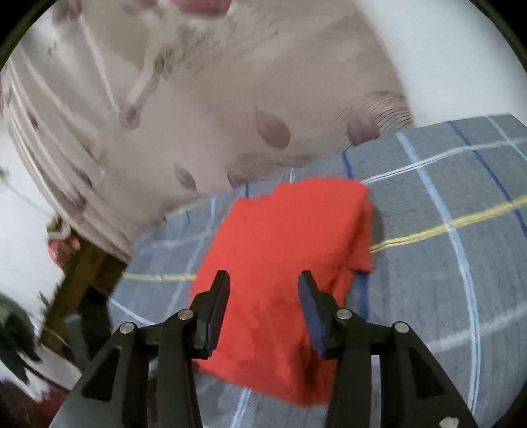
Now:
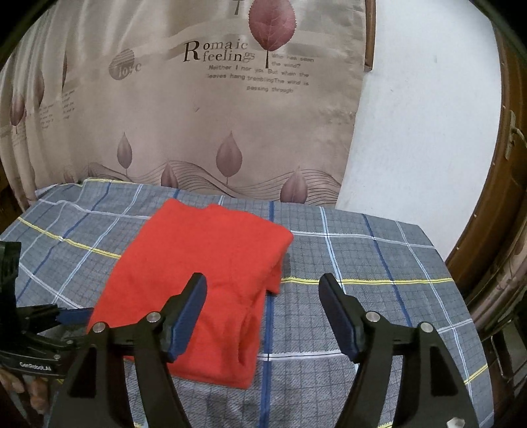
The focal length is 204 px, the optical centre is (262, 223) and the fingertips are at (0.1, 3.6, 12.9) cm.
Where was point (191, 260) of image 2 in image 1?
[263, 258]
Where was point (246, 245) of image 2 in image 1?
[314, 220]
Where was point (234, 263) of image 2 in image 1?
[304, 248]
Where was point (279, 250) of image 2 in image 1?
[353, 212]
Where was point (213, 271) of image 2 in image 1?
[285, 265]
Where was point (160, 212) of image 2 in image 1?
[230, 217]
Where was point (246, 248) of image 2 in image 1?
[314, 225]
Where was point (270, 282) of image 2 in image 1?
[353, 258]
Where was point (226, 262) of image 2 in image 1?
[297, 250]
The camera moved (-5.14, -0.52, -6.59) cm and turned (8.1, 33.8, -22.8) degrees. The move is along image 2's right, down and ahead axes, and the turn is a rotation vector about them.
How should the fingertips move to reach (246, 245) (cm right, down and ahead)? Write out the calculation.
Match in image 1: (314, 220)
Lens distortion: small
With the camera's turn undone = (314, 220) rotated by (-8.1, -33.8, 22.8) degrees = (184, 246)
Disparity in x = 184 - 246 = -62 px
Pixels from centre = 184 - 262 = -78 px
Depth = (focal length * move right - pixels from centre * move ahead) / disparity = (204 * (-5.14) - (-78) * (-6.59)) / (-62) = (-1048.56 - 514.02) / (-62) = -1562.58 / (-62) = 25.2 cm
Right of the camera = (x - centre x) * depth / focal length = (246 - 262) * 25.2 / 204 = -2.0 cm
Down from the camera = (y - centre y) * depth / focal length = (245 - 223) * 25.2 / 204 = 2.7 cm
Offset = (right, down, depth) - fingertips = (-2.0, 2.7, 25.2) - (0.1, 3.6, 12.9) = (-2.1, -0.9, 12.3) cm
Between the fingers? no
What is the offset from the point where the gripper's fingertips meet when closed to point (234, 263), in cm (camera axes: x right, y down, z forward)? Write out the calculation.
Match in image 1: (304, 248)
Lens distortion: small
With the camera's turn undone = (304, 248) rotated by (-8.1, -33.8, 22.8) degrees = (160, 271)
Disparity in x = 160 - 234 = -74 px
Pixels from centre = 160 - 262 = -102 px
Depth = (focal length * move right - pixels from centre * move ahead) / disparity = (204 * (-5.14) - (-102) * (-6.59)) / (-74) = (-1048.56 - 672.18) / (-74) = -1720.74 / (-74) = 23.3 cm
Right of the camera: about -3.3 cm
Down from the camera: about 4.7 cm
Offset = (right, down, depth) - fingertips = (-3.3, 4.7, 23.3) - (0.1, 3.6, 12.9) = (-3.4, 1.1, 10.4) cm
Between the fingers? no
